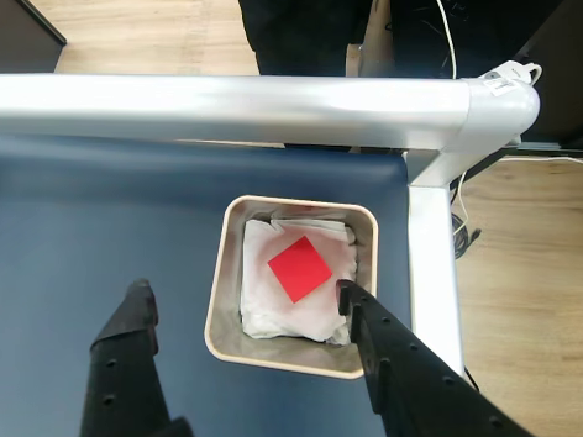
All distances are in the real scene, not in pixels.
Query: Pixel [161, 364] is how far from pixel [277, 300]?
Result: Approximately 9.9 cm.
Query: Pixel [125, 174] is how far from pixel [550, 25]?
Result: Approximately 76.6 cm.
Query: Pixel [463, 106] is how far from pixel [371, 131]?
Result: Approximately 4.3 cm.
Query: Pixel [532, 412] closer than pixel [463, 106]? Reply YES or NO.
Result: NO.
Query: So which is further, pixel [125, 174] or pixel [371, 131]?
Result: Pixel [125, 174].
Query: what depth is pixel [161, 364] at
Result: Approximately 21.7 cm.
